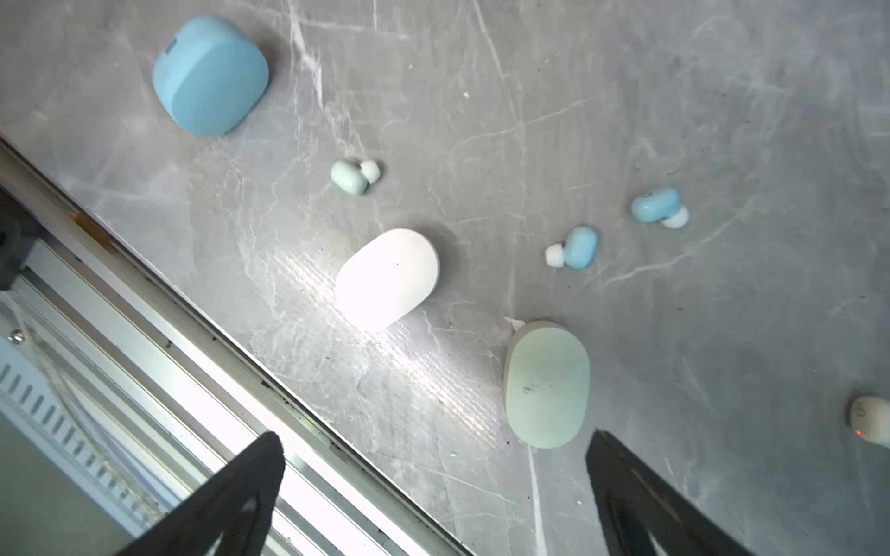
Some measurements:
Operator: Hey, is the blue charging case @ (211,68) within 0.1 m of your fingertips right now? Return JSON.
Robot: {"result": false}
